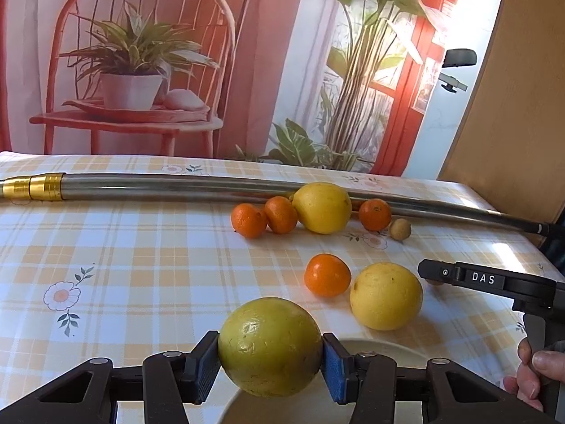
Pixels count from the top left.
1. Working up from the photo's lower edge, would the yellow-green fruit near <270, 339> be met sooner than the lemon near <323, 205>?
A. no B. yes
B
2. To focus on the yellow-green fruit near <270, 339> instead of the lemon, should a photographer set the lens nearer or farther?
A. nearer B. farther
A
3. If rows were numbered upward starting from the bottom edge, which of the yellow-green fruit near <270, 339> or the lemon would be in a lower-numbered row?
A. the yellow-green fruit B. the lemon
A
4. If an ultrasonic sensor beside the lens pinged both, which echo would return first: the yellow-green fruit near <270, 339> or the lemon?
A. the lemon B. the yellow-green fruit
B
